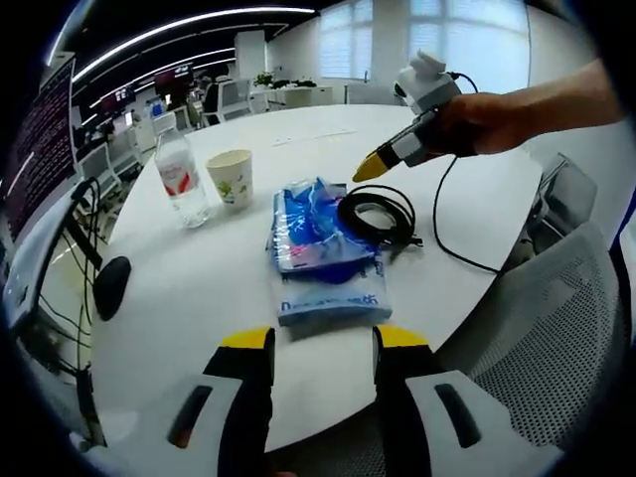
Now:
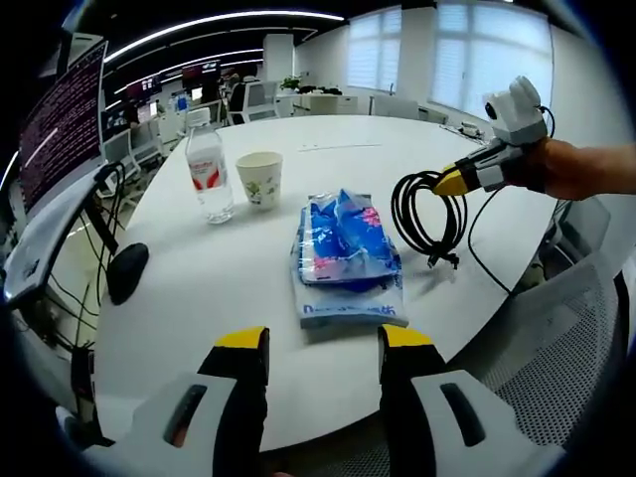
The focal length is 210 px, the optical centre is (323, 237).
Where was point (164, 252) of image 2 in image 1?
[145, 263]
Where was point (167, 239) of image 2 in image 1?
[147, 249]
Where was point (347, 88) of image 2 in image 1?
[321, 80]
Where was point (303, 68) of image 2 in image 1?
[276, 63]
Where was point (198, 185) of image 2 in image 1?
[170, 191]
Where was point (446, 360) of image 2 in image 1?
[438, 347]
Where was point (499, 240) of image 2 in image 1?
[482, 218]
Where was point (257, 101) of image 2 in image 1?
[231, 100]
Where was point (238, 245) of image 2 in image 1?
[215, 248]
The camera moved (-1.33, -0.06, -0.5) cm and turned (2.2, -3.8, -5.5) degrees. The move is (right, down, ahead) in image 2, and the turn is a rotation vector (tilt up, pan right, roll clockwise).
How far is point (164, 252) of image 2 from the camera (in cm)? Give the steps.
Same point in image 1: (145, 263)
Lens distortion: too large to triangulate
Estimated depth ≈ 24.8 cm
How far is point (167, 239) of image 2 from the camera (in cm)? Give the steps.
Same point in image 1: (147, 249)
Lens distortion: too large to triangulate
Estimated depth ≈ 26.8 cm
